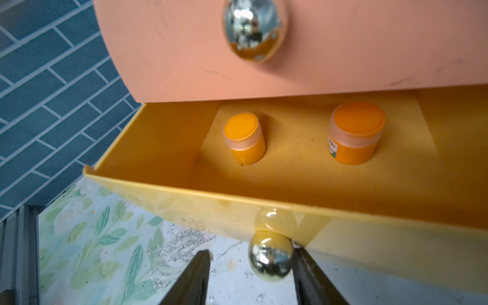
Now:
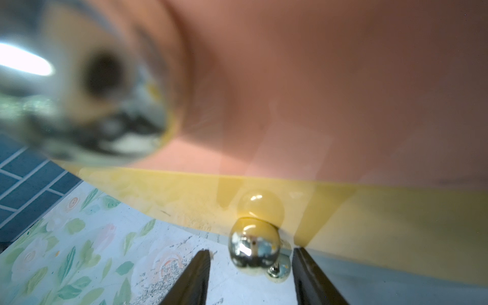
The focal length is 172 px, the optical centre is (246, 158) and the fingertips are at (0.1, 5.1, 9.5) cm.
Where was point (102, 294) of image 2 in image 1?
[138, 240]
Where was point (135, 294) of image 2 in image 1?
[167, 239]
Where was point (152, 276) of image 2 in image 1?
[180, 226]
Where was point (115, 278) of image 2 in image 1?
[148, 229]
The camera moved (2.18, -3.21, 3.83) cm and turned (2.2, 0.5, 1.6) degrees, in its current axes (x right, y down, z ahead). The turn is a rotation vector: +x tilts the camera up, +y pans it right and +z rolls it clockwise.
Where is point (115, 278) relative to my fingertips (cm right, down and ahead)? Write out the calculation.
Match in image 1: (148, 229)
Lens distortion: small
Corrected for the turn = (148, 229) rotated by (-2.2, -0.5, -1.6) degrees = (146, 240)
Disparity in y = 240 - 278 = -38 px
Pixels from centre = 240 - 158 = 82 px
Depth = (focal length × move down - pixels from centre × move ahead) / disparity = (172 × (-3.21) - 82 × 3.83) / (-38) = (-552.12 - 314.06) / (-38) = -866.18 / (-38) = 22.8 cm
Right of the camera ≈ -17.5 cm
Down from the camera ≈ 15.0 cm
Offset = (right, down, depth) - fingertips = (-17.5, 15.0, 22.8) - (0.1, 5.1, 9.5) = (-17.6, 9.9, 13.3) cm
If I closed now, would that point be between the fingertips? no
